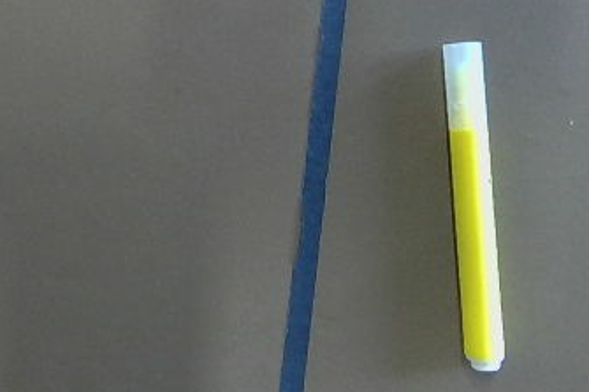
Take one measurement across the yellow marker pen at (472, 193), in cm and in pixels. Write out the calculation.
True size ~ 13.5 cm
Edges: (461, 42), (485, 372)
Apparent size = sqrt((485 - 461)**2 + (372 - 42)**2) = 331 px
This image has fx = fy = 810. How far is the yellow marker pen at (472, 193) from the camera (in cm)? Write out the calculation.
Distance = focal length * true size / apparent size = 810 * 13.5 / 331 = 33.0 cm
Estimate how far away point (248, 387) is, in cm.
34.2
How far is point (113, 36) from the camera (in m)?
0.347
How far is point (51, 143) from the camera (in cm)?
34.8
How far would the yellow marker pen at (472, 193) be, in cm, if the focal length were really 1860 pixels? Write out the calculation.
Distance = focal length * true size / apparent size = 1860 * 13.5 / 331 = 75.9 cm
